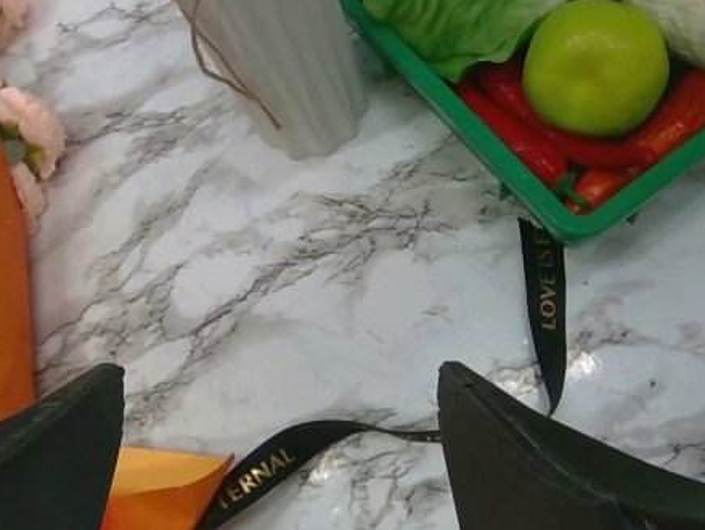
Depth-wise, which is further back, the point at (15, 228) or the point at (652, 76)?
the point at (15, 228)

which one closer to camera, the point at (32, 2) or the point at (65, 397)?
the point at (65, 397)

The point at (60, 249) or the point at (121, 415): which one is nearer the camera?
the point at (121, 415)

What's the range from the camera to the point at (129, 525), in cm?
33.0 centimeters

